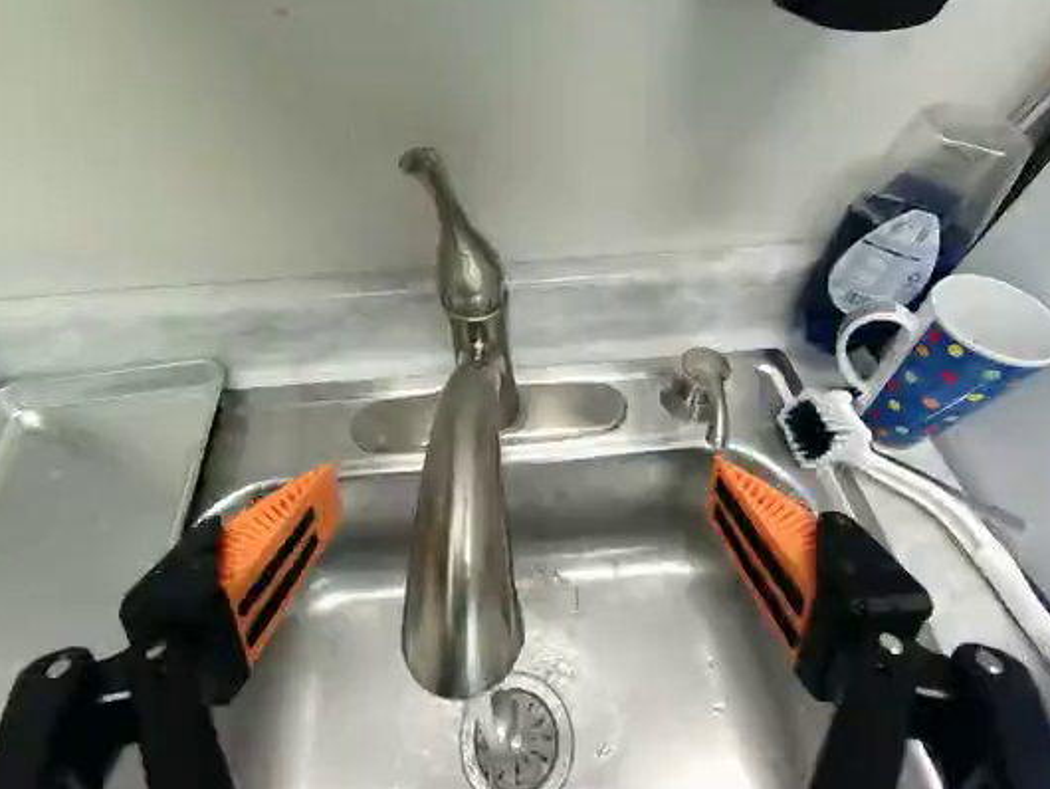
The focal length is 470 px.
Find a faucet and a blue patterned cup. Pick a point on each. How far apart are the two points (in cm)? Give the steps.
Faucet: at (462, 611), depth ≈ 18.3 cm
Blue patterned cup: at (981, 334), depth ≈ 34.1 cm
Gap in the image plane ≈ 38.0 cm
Depth gap = 34.1 − 18.3 = 15.8 cm
Distance = √(gap in the image plane² + depth gap²) = √(38.0² + 15.8²) = 41.2 cm
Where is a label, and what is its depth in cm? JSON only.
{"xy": [888, 266], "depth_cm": 37.9}
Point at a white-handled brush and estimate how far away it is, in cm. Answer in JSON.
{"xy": [823, 429], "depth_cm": 39.8}
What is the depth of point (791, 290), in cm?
47.5
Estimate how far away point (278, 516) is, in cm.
14.3
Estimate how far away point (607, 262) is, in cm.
45.1
